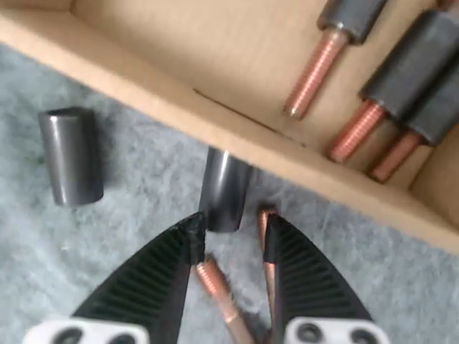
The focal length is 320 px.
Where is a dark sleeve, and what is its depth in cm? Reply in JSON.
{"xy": [226, 190], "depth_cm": 13.0}
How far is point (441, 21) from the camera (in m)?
0.116
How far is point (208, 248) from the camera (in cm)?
15.3
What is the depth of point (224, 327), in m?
0.164
